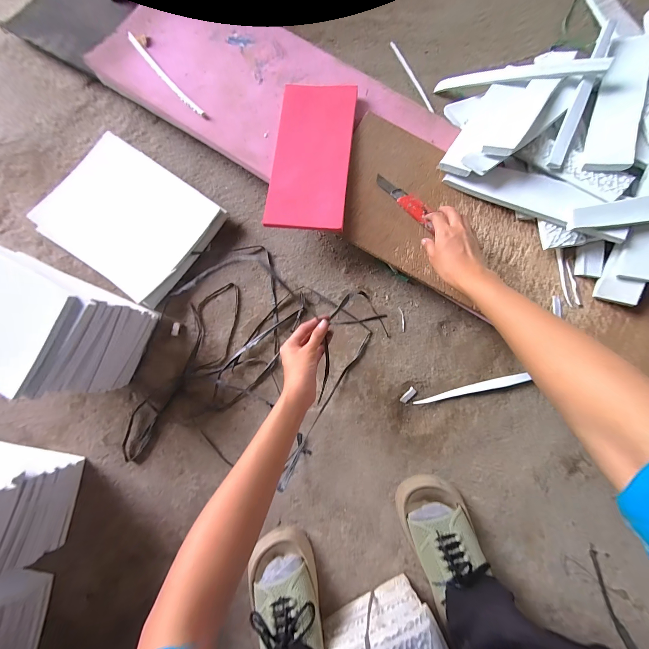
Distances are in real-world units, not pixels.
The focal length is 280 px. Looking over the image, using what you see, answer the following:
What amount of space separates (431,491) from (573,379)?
316mm

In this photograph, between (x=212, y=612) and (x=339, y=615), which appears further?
(x=339, y=615)

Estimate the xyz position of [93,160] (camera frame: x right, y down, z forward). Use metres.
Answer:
(-0.428, -0.304, 0.514)

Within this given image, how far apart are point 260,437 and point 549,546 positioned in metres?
0.525

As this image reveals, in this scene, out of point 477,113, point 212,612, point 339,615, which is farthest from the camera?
point 477,113

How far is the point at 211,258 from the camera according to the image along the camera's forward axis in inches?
20.39

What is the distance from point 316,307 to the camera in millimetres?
515

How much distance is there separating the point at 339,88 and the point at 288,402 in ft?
1.756

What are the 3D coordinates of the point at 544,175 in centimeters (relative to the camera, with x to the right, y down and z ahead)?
(35.0, -23.8, 44.2)

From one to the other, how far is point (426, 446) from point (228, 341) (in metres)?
0.398

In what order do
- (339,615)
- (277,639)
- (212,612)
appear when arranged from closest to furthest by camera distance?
(212,612) → (277,639) → (339,615)

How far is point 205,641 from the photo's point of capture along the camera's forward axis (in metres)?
0.200

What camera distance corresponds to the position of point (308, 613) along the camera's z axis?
15.39 inches

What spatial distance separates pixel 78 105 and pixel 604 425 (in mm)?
948

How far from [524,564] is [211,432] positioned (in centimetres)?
55.7

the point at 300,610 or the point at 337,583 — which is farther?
the point at 337,583

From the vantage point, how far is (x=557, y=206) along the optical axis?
425mm

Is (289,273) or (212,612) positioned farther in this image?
(289,273)

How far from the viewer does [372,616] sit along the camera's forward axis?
413mm

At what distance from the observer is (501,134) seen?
432 mm

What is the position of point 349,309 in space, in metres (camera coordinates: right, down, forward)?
(0.046, -0.028, 0.514)

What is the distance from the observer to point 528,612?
0.436 meters

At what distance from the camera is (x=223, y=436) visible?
1.580 ft
